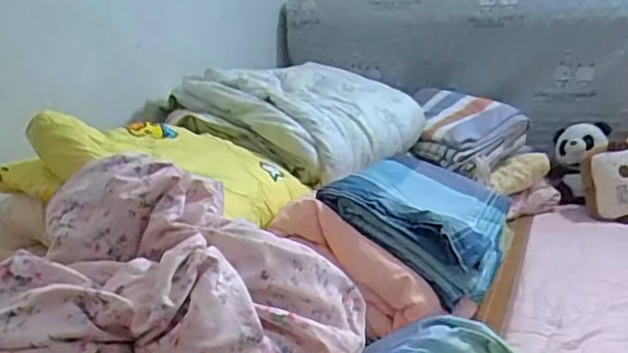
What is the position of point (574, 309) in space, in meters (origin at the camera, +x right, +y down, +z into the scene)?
(0.488, 0.248, 1.110)

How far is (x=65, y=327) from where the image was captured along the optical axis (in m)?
0.476

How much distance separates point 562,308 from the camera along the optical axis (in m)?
1.116

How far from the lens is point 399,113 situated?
147.0 cm

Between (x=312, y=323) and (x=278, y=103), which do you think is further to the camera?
(x=278, y=103)

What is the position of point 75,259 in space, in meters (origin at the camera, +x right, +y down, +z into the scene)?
(-0.223, 0.078, 0.555)

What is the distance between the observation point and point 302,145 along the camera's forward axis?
1154 millimetres

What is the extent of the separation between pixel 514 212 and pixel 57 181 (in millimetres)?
1185

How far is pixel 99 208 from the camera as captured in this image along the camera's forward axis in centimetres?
57.4

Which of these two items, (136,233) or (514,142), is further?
(514,142)

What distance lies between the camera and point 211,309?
48.1 centimetres

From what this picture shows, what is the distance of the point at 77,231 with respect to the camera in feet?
1.859

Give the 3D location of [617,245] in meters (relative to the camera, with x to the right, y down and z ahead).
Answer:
(0.717, 0.164, 1.401)

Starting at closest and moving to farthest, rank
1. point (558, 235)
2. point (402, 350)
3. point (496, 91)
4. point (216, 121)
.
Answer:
point (402, 350) → point (216, 121) → point (558, 235) → point (496, 91)

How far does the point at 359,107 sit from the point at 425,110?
343 millimetres

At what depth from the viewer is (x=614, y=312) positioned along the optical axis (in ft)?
3.567

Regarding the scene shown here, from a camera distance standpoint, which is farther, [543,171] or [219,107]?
[543,171]

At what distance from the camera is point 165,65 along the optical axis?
1.581 metres

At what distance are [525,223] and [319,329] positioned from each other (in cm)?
119.6

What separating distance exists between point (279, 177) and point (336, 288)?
46.9cm

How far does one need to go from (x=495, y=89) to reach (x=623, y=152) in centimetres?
96.2

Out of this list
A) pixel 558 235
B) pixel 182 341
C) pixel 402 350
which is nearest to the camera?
pixel 182 341

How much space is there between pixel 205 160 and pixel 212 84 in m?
0.381
